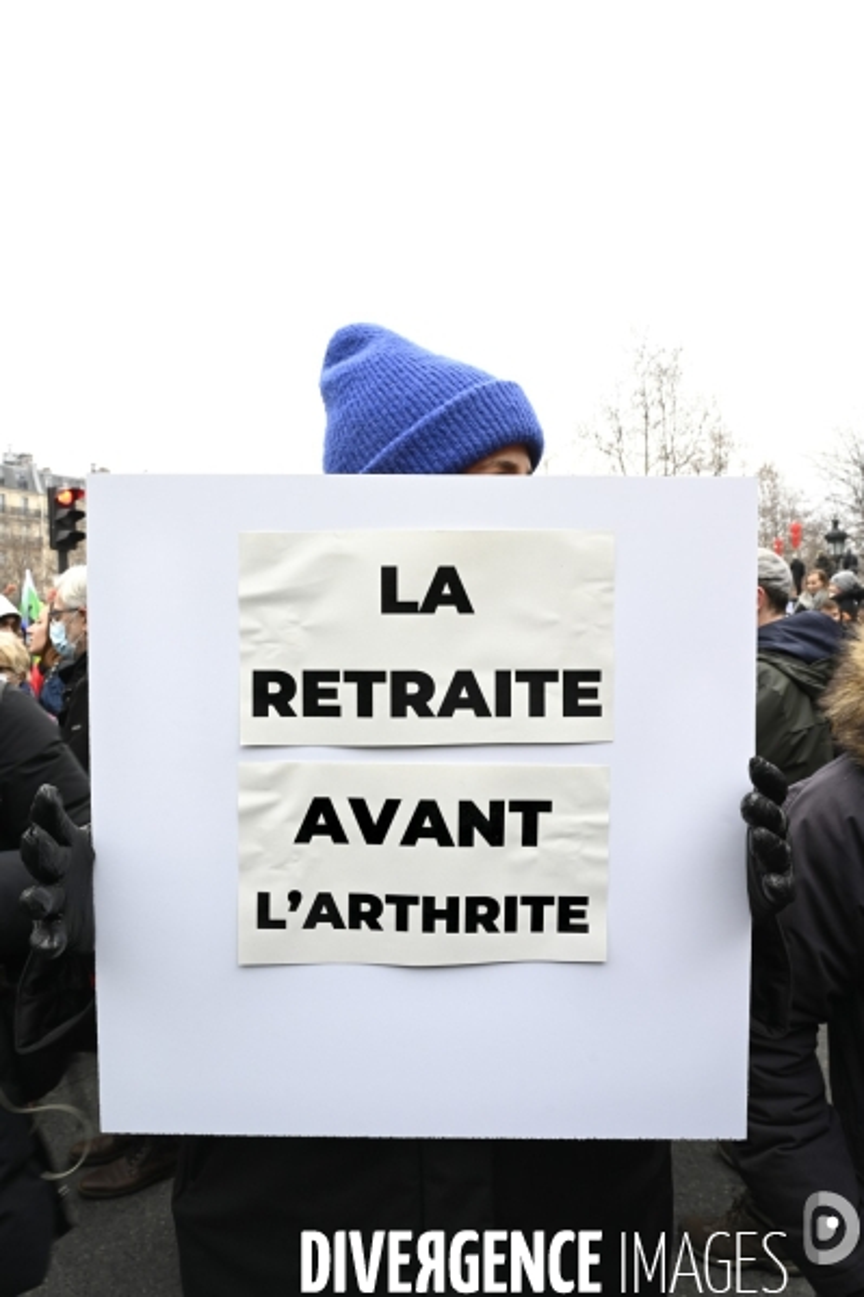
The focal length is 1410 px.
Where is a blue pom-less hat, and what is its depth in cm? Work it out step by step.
Pixel: (414, 408)
Edges: (321, 388), (542, 436)
Size in pixels = √((542 − 321)² + (436 − 388)²) = 226 px
Real size ≈ 20.9 cm
Depth = focal length × real size / size in pixels = 1410 × 20.9 / 226 = 130.4 cm
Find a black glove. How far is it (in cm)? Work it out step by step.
Pixel: (767, 841)
Edges: (763, 758), (769, 916)
Size in pixels = √((769 − 763)² + (916 − 758)²) = 158 px
Real size ≈ 12.5 cm
Depth = focal length × real size / size in pixels = 1410 × 12.5 / 158 = 111.6 cm
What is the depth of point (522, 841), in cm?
115.9
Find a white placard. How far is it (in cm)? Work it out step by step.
Pixel: (388, 1014)
Edges: (96, 806), (739, 871)
Size in pixels = √((739 − 96)² + (871 − 806)²) = 646 px
Real size ≈ 53.3 cm
Depth = focal length × real size / size in pixels = 1410 × 53.3 / 646 = 116.3 cm
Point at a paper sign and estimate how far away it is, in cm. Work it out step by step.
Pixel: (423, 635)
Edges: (241, 639), (609, 635)
Size in pixels = √((609 − 241)² + (639 − 635)²) = 368 px
Real size ≈ 30.1 cm
Depth = focal length × real size / size in pixels = 1410 × 30.1 / 368 = 115.3 cm
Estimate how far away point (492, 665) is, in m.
1.15
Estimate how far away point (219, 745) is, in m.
1.16
